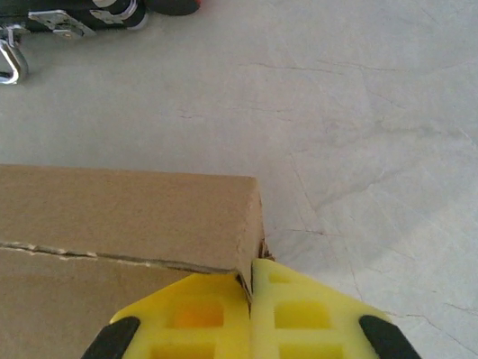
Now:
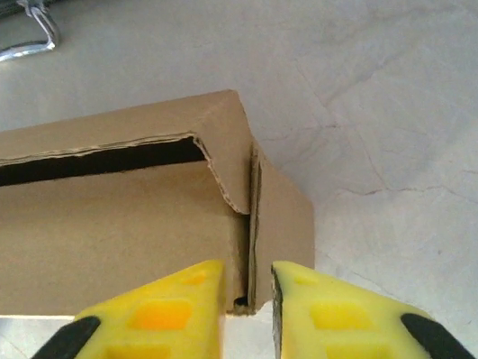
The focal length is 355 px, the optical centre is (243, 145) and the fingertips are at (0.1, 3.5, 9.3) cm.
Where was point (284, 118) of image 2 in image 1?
[269, 214]
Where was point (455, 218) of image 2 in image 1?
[430, 350]
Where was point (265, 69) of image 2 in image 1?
[256, 158]
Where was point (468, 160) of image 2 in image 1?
[451, 293]
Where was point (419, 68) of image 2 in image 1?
[416, 189]
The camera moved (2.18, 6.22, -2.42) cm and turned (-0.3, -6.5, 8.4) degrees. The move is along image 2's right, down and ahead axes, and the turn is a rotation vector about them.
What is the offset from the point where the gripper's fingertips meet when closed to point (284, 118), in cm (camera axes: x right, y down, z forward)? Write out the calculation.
Same point in image 1: (269, 214)
Lens distortion: small
Corrected for the turn = (269, 214) rotated by (0.3, 6.5, -8.4) degrees = (320, 206)
Shift in y = 206 − 118 = 88 px
Pixels from centre = 206 − 145 = 61 px
Depth = (focal length × move down − pixels from centre × move ahead) / shift = (355 × 6.22 − 61 × (-2.42)) / 88 = (2208.1 − (-147.62)) / 88 = 2355.72 / 88 = 26.8 cm
Right of the camera = (x − centre x) × depth / focal length = (284 − 243) × 26.8 / 355 = 3.1 cm
Down from the camera = (y − centre y) × depth / focal length = (118 − 145) × 26.8 / 355 = -2.0 cm
Offset = (right, down, depth) − fingertips = (3.1, -2.0, 26.8) − (0.1, 3.5, 9.3) = (3.0, -5.5, 17.5) cm
Between the fingers? no
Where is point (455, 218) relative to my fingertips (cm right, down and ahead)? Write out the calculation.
Same point in image 1: (430, 350)
Lens distortion: small
Corrected for the turn = (430, 350) rotated by (0.3, 6.5, -8.4) degrees = (515, 328)
Shift in y = 328 − 218 = 110 px
Pixels from centre = 328 − 145 = 183 px
Depth = (focal length × move down − pixels from centre × move ahead) / shift = (355 × 6.22 − 183 × (-2.42)) / 110 = (2208.1 − (-442.86)) / 110 = 2650.96 / 110 = 24.1 cm
Right of the camera ≈ 14.6 cm
Down from the camera ≈ 5.0 cm
Offset = (right, down, depth) − fingertips = (14.6, 5.0, 24.1) − (0.1, 3.5, 9.3) = (14.5, 1.5, 14.8) cm
Between the fingers? no
